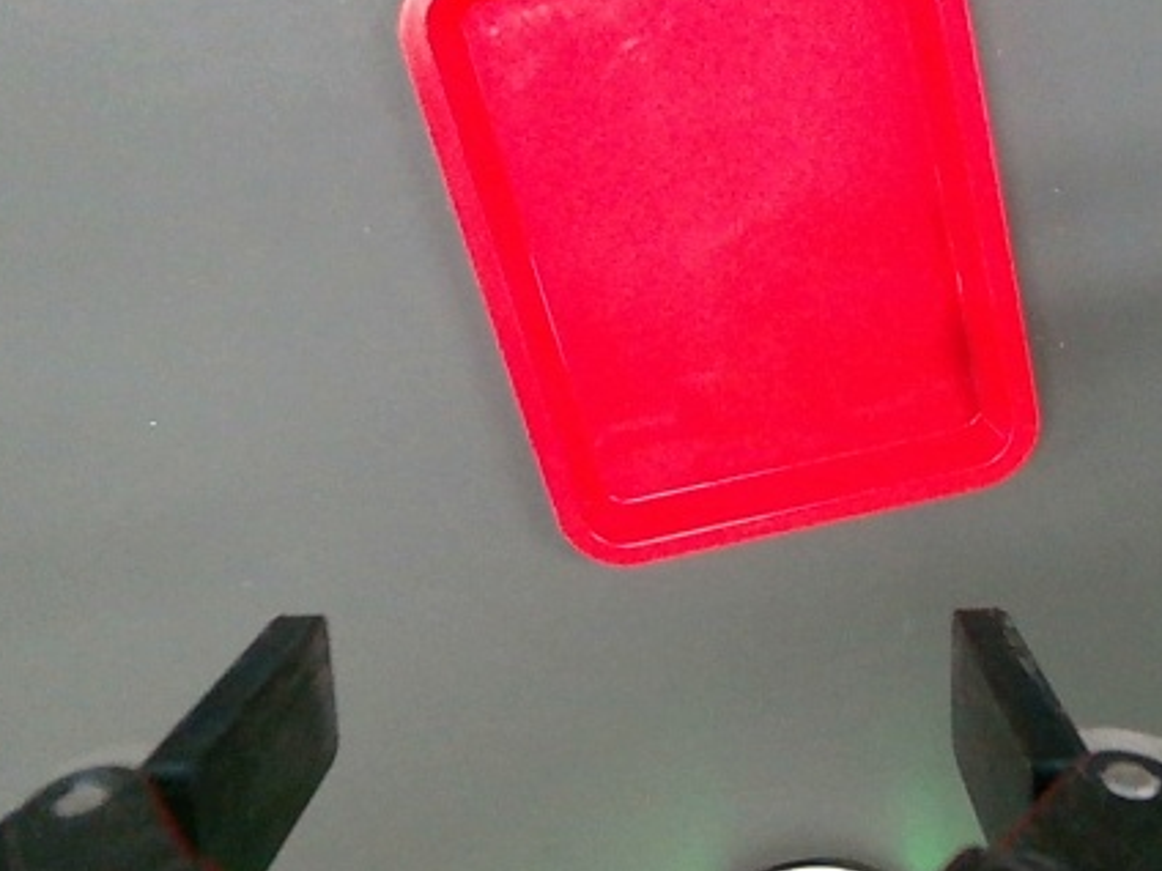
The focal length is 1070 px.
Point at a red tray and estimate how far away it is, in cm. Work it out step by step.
Position in the image: (700, 97)
Edges: (478, 276), (991, 148)
Apparent span = √((991 - 478)² + (276 - 148)²) = 529 px
Actual span ≈ 26.5 cm
Depth = focal length · actual span / apparent span = 1070 · 26.5 / 529 = 53.6 cm
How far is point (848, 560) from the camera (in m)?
0.61
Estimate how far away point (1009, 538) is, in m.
0.61
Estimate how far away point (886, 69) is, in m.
0.54
